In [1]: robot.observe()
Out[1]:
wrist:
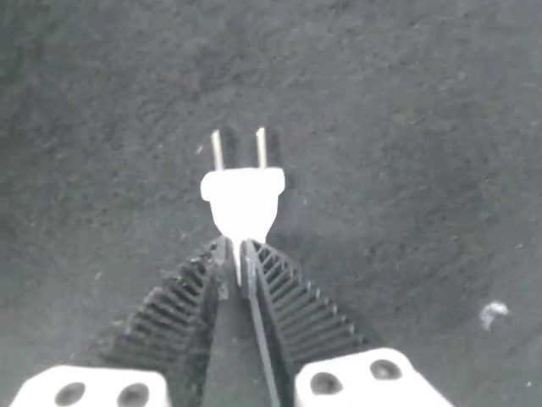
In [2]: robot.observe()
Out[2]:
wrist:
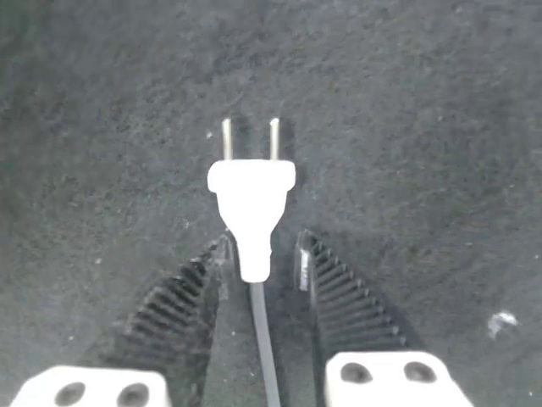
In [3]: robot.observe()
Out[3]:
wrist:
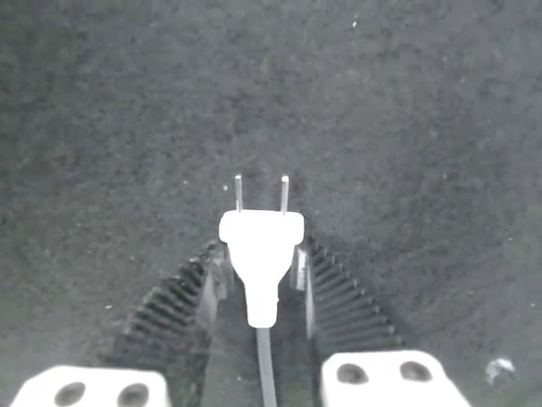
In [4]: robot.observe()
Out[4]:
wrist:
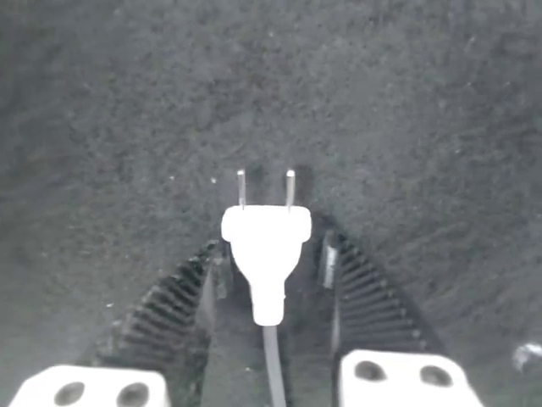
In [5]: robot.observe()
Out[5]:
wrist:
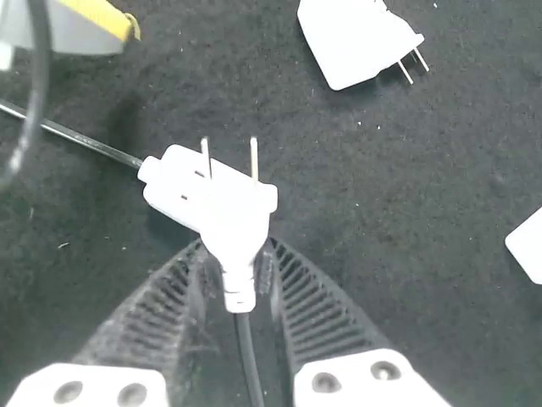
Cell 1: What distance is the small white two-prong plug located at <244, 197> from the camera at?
11.6 centimeters
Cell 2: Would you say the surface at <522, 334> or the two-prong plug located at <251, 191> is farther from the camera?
the surface at <522, 334>
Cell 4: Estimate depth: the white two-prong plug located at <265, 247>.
10.6 centimeters
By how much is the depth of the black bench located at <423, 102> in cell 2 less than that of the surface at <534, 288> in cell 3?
2.5 centimeters
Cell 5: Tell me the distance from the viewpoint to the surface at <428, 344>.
17.9 centimeters
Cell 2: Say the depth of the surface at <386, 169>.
12.0 centimeters
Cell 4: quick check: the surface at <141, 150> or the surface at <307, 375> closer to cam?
the surface at <141, 150>
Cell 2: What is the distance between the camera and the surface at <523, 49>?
11.0 centimeters
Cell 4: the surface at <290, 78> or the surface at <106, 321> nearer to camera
the surface at <290, 78>
